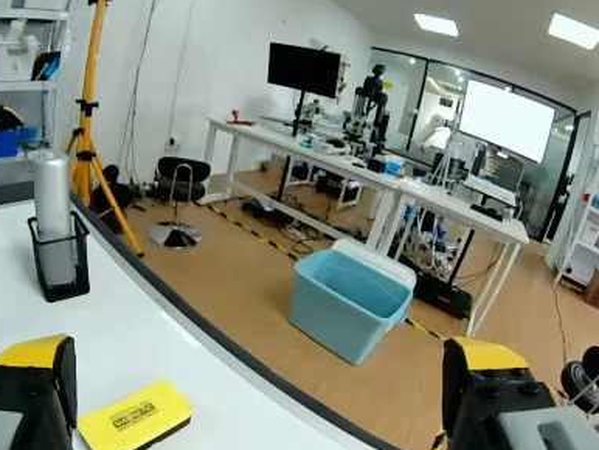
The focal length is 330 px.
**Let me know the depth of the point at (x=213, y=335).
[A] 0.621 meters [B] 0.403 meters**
[B]

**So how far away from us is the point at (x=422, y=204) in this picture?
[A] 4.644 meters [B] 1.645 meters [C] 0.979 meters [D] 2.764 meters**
[B]

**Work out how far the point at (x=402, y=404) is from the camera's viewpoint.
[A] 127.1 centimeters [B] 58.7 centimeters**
[A]

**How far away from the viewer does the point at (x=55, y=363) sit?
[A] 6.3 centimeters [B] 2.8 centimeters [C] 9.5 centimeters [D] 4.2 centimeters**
[A]

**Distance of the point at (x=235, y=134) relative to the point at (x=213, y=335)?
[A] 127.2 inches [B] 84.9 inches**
[B]

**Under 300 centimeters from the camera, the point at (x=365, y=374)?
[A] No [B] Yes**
[B]

